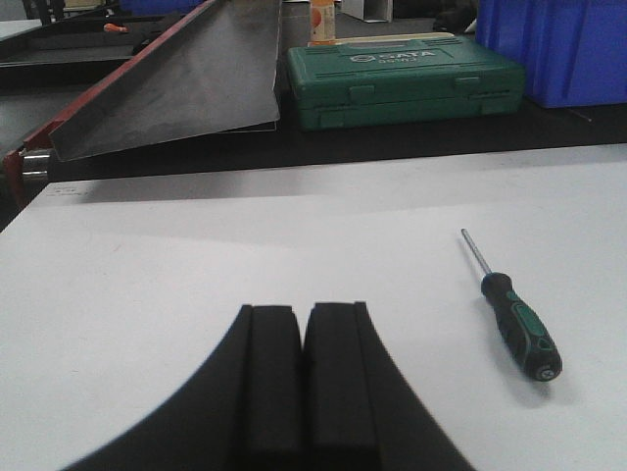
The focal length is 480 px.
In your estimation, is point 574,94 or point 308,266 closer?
point 308,266

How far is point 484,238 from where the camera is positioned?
0.518 m

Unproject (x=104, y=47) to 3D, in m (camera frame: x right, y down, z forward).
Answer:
(-0.885, -0.732, 2.172)

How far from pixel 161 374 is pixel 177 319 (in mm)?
63

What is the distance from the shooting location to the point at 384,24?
1607 millimetres

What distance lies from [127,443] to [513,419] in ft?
1.058

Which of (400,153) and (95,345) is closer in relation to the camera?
(95,345)

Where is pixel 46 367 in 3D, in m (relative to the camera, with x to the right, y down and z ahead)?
(-0.205, 0.124, 0.389)

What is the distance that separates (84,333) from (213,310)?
0.110m

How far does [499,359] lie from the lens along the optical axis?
1.213 feet

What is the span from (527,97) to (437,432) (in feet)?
2.718

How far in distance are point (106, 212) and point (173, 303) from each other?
0.228 m

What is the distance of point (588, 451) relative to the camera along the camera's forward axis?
300 mm

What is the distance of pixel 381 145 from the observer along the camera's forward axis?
0.728 metres

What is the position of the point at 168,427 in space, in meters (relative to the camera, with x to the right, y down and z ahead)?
(-0.020, 0.032, 0.072)

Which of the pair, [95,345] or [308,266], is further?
[308,266]

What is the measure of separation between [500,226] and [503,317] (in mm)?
186

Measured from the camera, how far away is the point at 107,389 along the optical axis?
0.365 m

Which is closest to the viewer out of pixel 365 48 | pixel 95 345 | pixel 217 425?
pixel 217 425

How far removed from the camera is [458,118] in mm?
744

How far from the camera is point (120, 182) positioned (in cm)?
70.0

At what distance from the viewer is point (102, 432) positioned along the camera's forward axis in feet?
1.092

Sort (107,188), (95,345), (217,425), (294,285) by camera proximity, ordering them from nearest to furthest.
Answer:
(217,425) → (95,345) → (294,285) → (107,188)
